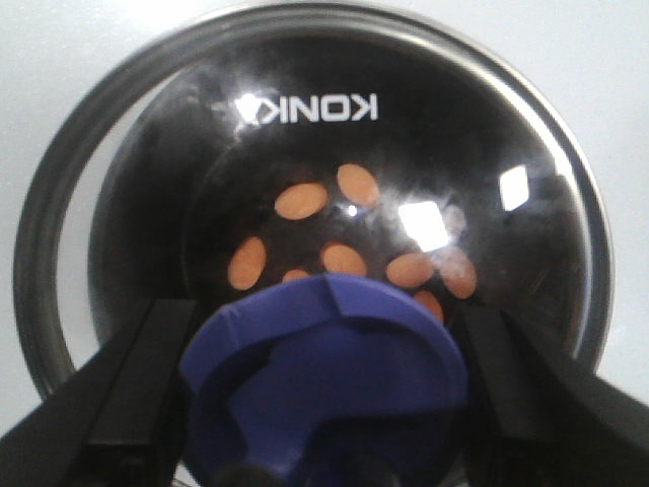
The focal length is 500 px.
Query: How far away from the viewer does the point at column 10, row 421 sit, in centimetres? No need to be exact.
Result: 26 cm
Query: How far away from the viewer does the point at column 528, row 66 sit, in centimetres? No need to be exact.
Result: 27 cm
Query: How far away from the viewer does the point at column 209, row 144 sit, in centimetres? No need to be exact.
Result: 22 cm
